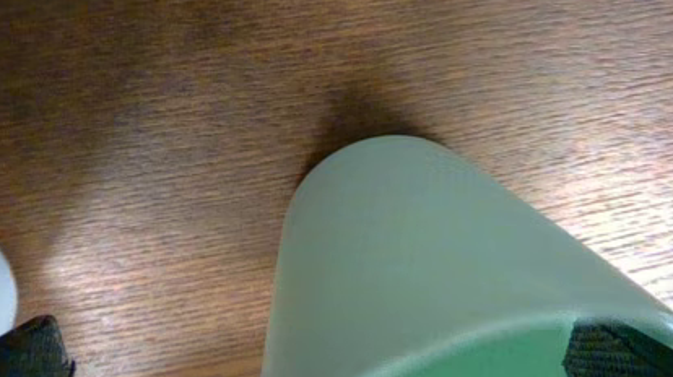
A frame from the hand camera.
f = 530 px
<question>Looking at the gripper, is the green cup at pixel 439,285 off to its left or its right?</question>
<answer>right</answer>
